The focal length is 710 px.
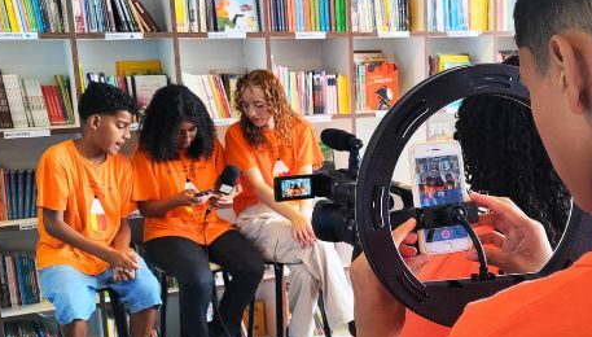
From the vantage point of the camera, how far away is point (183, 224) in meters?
3.05

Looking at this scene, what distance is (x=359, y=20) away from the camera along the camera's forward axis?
11.6 feet

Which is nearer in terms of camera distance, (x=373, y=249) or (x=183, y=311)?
(x=373, y=249)

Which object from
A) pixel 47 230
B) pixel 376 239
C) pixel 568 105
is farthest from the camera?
pixel 47 230

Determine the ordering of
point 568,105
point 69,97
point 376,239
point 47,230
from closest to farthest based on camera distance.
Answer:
point 568,105, point 376,239, point 47,230, point 69,97

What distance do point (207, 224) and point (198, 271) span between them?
1.04 feet

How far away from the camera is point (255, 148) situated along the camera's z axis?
3.17 metres

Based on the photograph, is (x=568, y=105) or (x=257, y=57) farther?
(x=257, y=57)

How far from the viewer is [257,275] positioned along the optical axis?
2942 mm

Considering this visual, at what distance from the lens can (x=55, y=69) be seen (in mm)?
3331

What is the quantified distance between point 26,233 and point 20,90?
0.65m

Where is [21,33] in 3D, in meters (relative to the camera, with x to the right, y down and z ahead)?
(-1.08, -0.53, 2.99)

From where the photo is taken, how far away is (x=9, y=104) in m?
3.13

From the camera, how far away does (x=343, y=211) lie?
853mm

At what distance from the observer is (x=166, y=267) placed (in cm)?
286

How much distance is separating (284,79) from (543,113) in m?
2.94

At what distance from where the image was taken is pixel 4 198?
310 centimetres

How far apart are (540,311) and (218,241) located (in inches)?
104

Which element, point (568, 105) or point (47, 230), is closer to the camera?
point (568, 105)

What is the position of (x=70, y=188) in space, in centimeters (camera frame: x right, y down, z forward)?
(-85, 8, 281)

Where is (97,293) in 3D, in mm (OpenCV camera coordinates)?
(-807, 517, 2980)

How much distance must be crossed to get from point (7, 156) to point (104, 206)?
0.65 metres

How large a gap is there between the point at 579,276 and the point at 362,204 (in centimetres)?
22
